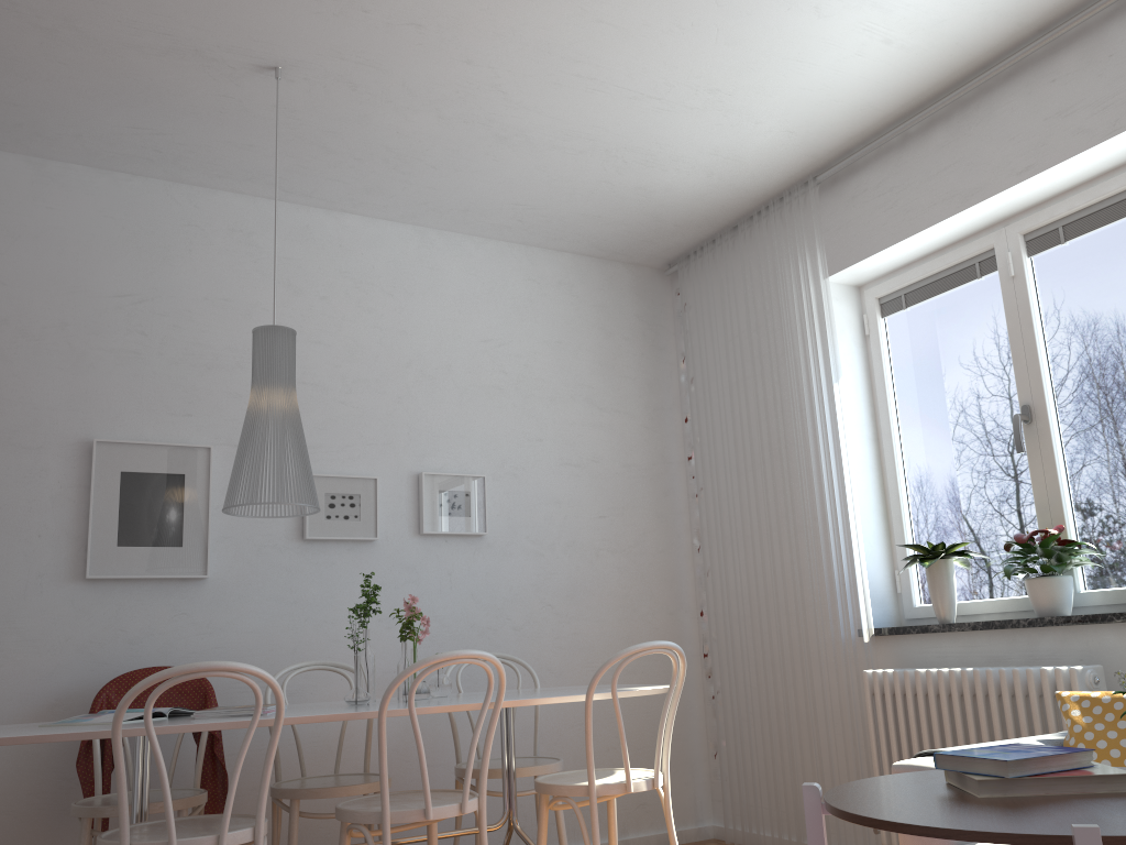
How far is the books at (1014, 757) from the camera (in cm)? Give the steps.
Opposite edges: (934, 764), (1095, 755)
Actual size: about 23.4 cm
Size in the image = sqrt((1095 - 934)^2 + (764 - 755)^2) = 161 px
Focal length: about 970 px
Distance = focal length * actual size / size in the image = 970 * 23.4 / 161 = 141.0 cm
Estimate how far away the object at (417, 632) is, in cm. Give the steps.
Opposite edges: (415, 595), (415, 663)
Actual size: about 22.8 cm
Size in the image = 663 - 595 = 68 px
Distance = focal length * actual size / size in the image = 970 * 22.8 / 68 = 325.2 cm
